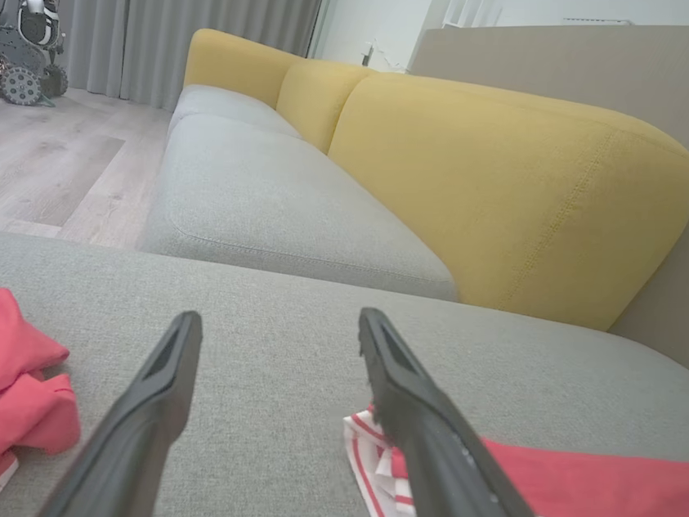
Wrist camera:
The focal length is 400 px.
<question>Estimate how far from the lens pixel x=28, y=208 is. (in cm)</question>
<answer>About 109.2 cm.</answer>
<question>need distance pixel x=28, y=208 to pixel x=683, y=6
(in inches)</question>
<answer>About 73.9 in.</answer>
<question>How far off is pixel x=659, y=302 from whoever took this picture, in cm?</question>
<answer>About 83.6 cm.</answer>
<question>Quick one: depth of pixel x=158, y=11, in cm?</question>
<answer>About 295.2 cm.</answer>
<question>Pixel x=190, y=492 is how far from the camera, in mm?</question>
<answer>About 189 mm.</answer>
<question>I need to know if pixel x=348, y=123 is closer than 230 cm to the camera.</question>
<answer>Yep.</answer>
